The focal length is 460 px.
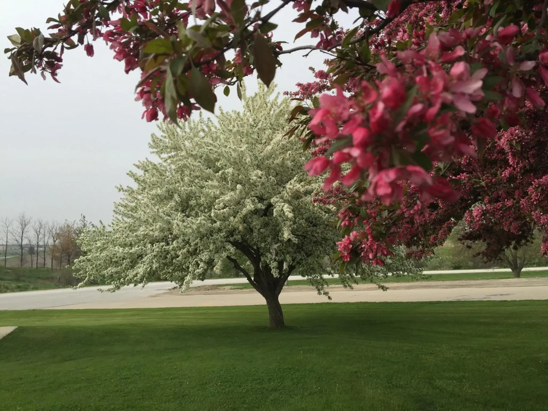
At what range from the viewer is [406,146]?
117 cm

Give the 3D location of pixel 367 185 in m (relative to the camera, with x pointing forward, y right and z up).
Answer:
(1.48, 0.30, 0.07)

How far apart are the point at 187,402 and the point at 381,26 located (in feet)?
17.6

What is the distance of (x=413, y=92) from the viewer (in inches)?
45.9

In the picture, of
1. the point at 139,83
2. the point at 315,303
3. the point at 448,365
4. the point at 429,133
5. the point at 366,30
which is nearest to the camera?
the point at 429,133

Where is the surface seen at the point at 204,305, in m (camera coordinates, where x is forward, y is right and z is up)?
(22.20, -3.36, -4.79)

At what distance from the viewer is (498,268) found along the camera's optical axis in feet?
148

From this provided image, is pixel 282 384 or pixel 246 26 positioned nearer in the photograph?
pixel 246 26

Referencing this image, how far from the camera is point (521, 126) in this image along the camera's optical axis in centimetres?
442

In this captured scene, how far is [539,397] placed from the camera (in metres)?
6.04

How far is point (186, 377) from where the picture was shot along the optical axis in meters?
7.29

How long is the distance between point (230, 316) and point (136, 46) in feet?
49.3

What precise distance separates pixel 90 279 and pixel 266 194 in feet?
16.7

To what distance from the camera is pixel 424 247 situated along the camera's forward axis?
6.25 m

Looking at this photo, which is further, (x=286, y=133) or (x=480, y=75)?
(x=286, y=133)

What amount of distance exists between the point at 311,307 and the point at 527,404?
42.3ft

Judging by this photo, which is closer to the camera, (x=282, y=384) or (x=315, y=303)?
(x=282, y=384)

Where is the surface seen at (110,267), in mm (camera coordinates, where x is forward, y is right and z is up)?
(11172, -3940, -1497)

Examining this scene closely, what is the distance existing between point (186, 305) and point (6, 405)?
16389mm

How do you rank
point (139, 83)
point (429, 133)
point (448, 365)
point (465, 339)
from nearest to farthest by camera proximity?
1. point (429, 133)
2. point (139, 83)
3. point (448, 365)
4. point (465, 339)

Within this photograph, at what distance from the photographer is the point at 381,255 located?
3.69 metres

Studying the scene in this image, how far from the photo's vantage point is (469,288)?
24.5m

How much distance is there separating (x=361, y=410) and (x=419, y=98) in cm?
530
